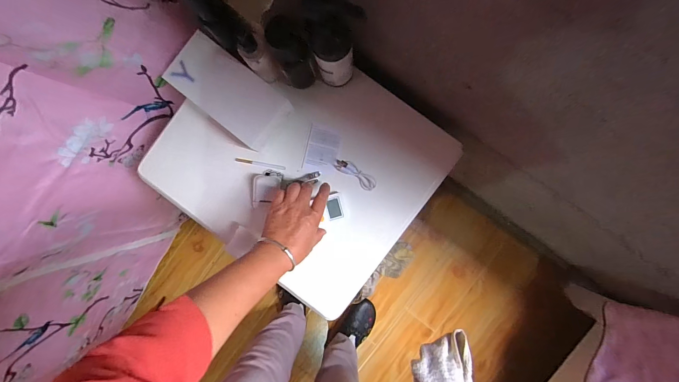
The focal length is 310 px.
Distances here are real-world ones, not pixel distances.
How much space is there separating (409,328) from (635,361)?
556 mm

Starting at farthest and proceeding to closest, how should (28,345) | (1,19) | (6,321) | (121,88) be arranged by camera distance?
(28,345), (6,321), (121,88), (1,19)

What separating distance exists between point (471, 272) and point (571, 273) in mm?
266

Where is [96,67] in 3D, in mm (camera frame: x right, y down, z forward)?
(-326, -166, 414)

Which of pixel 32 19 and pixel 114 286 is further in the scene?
pixel 114 286

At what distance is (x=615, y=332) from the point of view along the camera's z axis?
0.65 meters

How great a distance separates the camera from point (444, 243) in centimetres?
99.4

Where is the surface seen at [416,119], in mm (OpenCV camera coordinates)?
(126, -117, 504)

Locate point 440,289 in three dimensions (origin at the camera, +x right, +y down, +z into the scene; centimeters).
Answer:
(33.1, 32.2, 100.6)

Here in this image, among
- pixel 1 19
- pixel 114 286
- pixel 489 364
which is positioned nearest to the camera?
pixel 1 19

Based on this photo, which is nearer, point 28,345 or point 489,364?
point 28,345

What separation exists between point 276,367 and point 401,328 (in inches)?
19.41

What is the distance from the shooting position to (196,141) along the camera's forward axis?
1.746 ft

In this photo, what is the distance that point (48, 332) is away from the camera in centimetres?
65.9

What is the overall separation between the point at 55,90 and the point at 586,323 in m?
1.25

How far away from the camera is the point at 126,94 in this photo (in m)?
0.49

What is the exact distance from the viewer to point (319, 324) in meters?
1.05

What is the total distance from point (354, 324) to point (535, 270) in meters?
0.61

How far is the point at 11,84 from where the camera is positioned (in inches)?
13.84

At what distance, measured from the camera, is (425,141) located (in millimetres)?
502

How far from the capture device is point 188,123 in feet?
1.76

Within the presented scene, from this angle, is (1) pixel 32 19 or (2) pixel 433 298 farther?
(2) pixel 433 298

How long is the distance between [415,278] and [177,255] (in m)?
0.80
